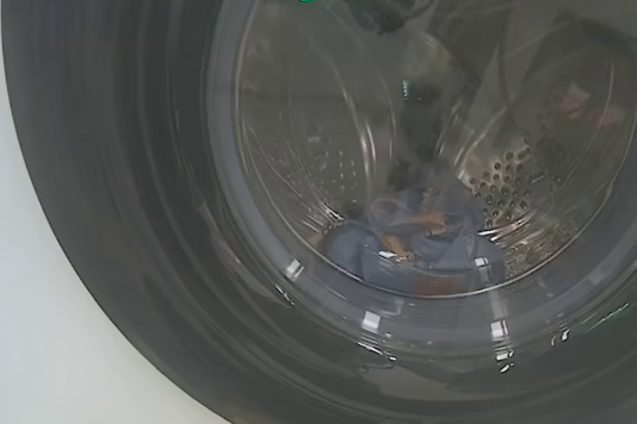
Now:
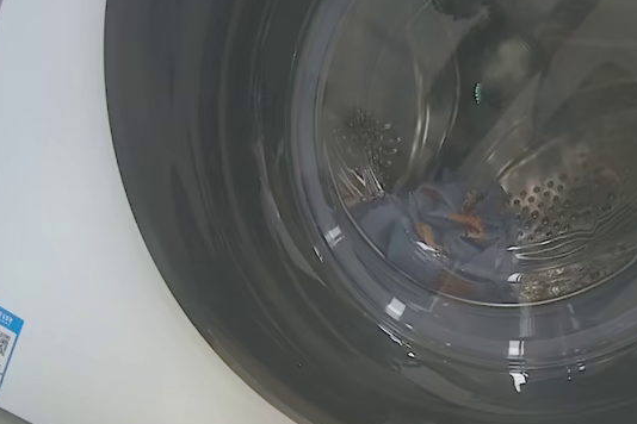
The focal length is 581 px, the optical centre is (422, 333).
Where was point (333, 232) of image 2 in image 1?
[291, 268]
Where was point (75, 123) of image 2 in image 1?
[30, 249]
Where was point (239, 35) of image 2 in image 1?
[142, 120]
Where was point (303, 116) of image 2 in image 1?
[231, 173]
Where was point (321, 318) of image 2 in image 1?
[311, 357]
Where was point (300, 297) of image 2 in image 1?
[284, 343]
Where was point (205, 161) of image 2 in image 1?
[153, 245]
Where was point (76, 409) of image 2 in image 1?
out of view
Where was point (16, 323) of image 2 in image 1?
out of view
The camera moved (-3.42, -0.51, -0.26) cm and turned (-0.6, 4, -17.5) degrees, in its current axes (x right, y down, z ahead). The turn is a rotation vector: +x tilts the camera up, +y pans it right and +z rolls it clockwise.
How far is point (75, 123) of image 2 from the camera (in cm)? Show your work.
In image 1: (30, 249)
Lens distortion: too large to triangulate
Depth by eye ≈ 35.0 cm
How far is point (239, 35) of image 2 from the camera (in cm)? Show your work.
In image 1: (142, 120)
Lens distortion: small
Without the rotation = (142, 120) rotated by (0.6, -4, 17.5) degrees = (172, 22)
Disparity in x = 172 - 239 = -67 px
Pixels from centre = 172 - 422 = -250 px
Depth = (focal length · move right - pixels from centre · move ahead) / disparity = (581 · (-3.42) - (-250) · (-0.26)) / (-67) = (-1987.02 - 65) / (-67) = -2052.02 / (-67) = 30.6 cm
